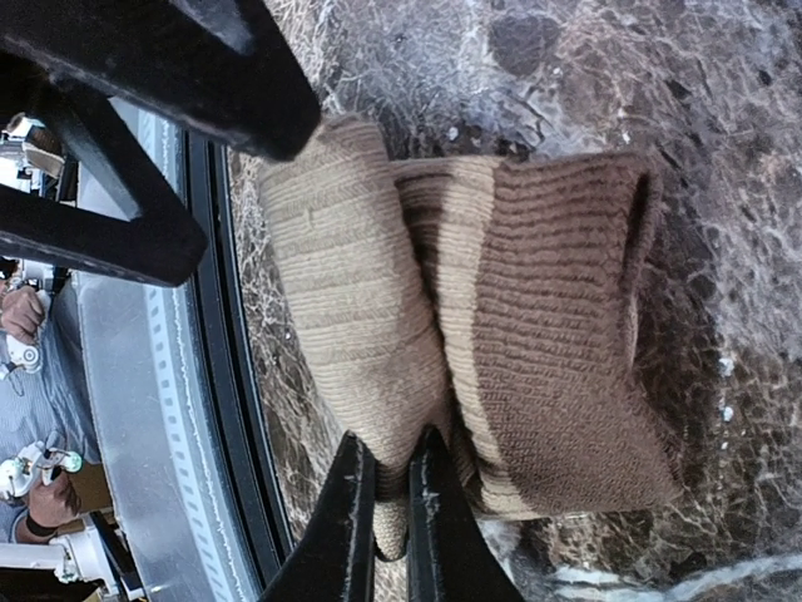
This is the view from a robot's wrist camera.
<question>What's the lateral misalignment of the tan sock near (533, 250) relative to the jaws?
[1] left by 2.2 cm
[2] right by 2.2 cm</question>
<answer>2</answer>
<question>How far ahead of your fingertips is the tan sock near (533, 250), counting only the way the gripper faces?</question>
<answer>1.0 cm</answer>
